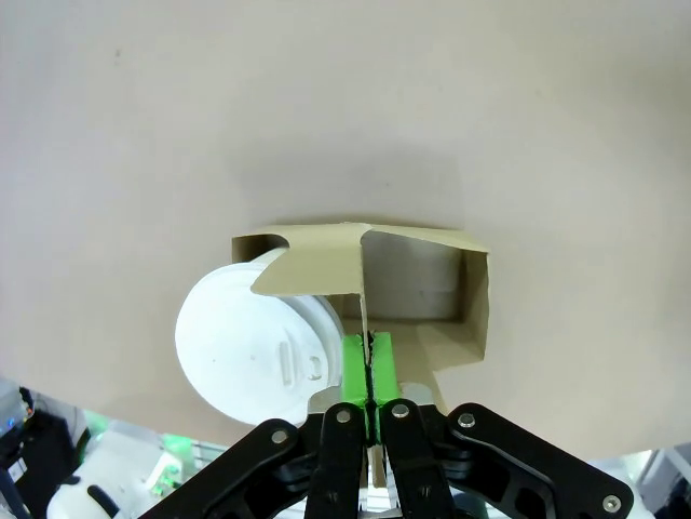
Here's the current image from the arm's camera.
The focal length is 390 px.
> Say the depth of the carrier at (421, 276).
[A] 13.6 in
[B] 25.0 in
[A]
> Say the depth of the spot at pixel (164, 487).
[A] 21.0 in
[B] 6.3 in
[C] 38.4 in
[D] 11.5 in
[A]
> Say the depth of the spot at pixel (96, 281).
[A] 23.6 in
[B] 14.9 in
[B]
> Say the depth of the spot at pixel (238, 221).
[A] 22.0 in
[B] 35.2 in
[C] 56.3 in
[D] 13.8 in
[D]
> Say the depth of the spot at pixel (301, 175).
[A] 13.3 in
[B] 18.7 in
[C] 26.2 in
[A]
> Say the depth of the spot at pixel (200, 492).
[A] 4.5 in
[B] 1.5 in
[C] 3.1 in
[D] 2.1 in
[C]
